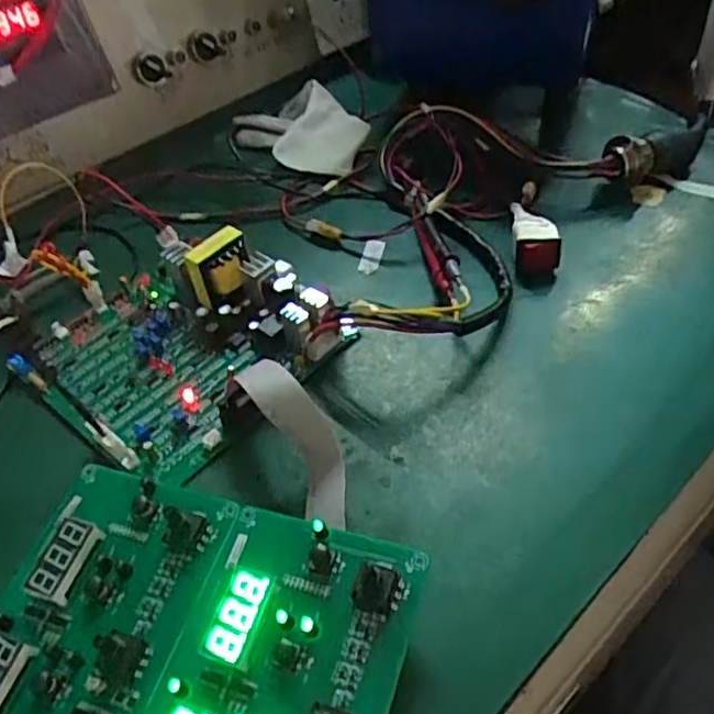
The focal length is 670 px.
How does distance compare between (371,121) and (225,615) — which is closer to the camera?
(225,615)

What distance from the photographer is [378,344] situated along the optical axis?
1.499 feet

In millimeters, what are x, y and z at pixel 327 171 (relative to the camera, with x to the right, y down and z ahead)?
(-26, -166, 604)

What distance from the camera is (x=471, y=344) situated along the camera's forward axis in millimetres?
446

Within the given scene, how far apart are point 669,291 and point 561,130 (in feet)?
0.862

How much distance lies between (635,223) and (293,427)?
1.055 ft

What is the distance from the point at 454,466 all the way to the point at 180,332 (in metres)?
0.217

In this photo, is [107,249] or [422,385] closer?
[422,385]

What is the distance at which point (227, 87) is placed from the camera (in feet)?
2.268

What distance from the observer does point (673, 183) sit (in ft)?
1.780

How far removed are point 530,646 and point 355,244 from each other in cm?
31.9

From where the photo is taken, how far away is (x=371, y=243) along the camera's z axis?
1.715 ft

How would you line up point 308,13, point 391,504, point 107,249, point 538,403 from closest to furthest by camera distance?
point 391,504
point 538,403
point 107,249
point 308,13

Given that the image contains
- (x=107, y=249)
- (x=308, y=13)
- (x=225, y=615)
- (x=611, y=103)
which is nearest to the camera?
(x=225, y=615)

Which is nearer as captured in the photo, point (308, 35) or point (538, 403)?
point (538, 403)

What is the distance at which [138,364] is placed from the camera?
1.507 feet

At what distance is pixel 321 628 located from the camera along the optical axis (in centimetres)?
30.2

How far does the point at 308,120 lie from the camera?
2.120 ft

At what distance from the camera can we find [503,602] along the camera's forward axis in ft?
1.130

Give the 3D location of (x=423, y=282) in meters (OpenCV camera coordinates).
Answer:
(0.050, -0.056, 0.511)

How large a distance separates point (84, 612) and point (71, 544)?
0.035 metres

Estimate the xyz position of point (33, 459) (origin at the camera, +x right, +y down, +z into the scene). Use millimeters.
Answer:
(-204, 65, 425)

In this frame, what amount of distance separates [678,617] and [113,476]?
0.484 metres
